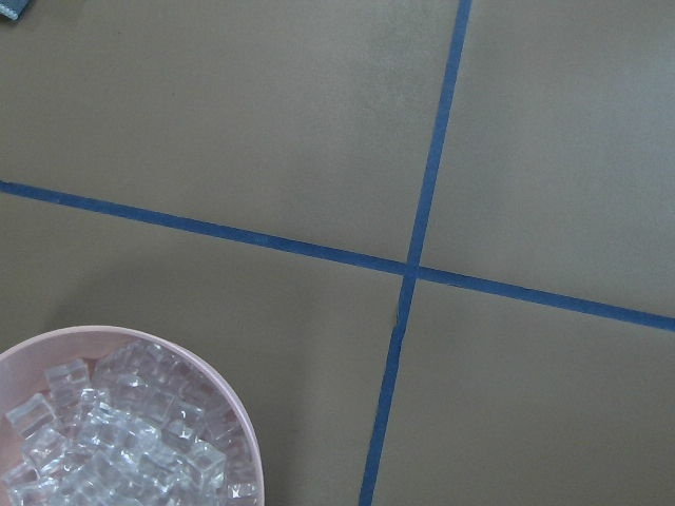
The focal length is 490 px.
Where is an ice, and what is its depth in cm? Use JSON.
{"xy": [29, 416], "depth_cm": 33.1}
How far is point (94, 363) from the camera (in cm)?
34.1
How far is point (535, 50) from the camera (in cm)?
40.0
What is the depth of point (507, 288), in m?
0.38
